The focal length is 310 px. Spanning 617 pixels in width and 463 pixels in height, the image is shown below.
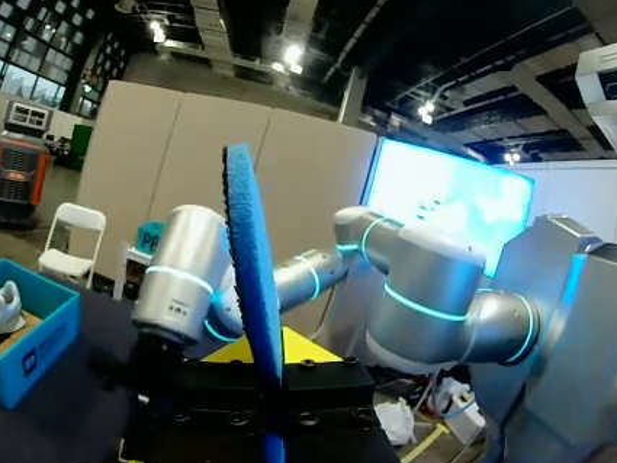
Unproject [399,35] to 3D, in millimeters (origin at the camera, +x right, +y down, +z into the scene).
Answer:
(1772, -3499, 4589)

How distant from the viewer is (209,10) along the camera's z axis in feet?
16.53

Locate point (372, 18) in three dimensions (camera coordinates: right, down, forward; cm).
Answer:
(132.4, -395.8, 467.9)

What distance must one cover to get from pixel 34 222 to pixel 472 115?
881.5 centimetres

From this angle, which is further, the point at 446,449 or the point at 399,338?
the point at 446,449

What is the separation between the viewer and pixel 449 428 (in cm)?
184.2

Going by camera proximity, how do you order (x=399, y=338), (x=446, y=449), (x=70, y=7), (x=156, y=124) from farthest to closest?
1. (x=70, y=7)
2. (x=156, y=124)
3. (x=446, y=449)
4. (x=399, y=338)

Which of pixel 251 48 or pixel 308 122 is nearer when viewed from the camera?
pixel 308 122

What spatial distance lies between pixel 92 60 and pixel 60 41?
1145 mm

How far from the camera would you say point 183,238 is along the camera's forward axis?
38.9 cm

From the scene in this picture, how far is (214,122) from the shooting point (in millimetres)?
2168

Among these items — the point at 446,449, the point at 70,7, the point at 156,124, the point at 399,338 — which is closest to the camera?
the point at 399,338

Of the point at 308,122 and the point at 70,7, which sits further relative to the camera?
the point at 70,7

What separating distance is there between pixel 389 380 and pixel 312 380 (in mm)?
2826

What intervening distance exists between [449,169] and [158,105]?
2231 millimetres

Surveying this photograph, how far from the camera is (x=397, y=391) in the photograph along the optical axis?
2.33 meters

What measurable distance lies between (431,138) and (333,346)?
22.554 feet

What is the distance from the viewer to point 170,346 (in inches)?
12.83

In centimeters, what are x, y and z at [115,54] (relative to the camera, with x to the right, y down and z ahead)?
(-497.9, -464.4, 588.3)

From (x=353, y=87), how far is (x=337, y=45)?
1.06 m

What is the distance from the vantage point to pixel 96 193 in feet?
7.06

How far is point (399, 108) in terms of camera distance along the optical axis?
23.564 feet

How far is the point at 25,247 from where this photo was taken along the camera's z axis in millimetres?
2098
